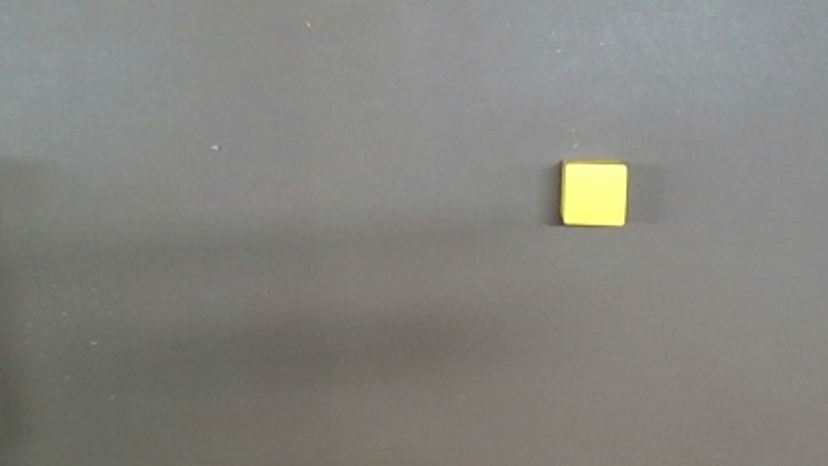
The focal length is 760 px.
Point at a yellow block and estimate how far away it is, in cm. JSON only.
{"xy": [594, 186], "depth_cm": 63.2}
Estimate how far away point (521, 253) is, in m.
0.678
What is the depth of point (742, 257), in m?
0.672
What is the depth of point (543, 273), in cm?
68.0
